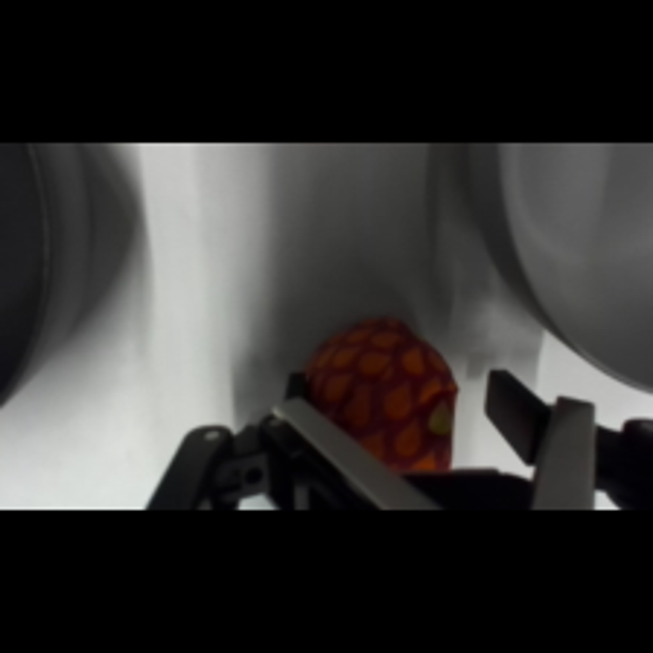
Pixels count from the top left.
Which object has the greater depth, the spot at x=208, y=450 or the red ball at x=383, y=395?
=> red ball at x=383, y=395
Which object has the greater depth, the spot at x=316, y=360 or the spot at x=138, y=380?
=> spot at x=138, y=380
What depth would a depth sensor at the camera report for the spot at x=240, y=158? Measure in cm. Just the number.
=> 14.9
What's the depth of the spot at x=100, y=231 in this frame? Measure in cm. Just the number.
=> 15.3
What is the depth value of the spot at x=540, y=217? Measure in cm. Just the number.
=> 16.1
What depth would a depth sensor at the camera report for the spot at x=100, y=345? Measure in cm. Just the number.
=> 16.5
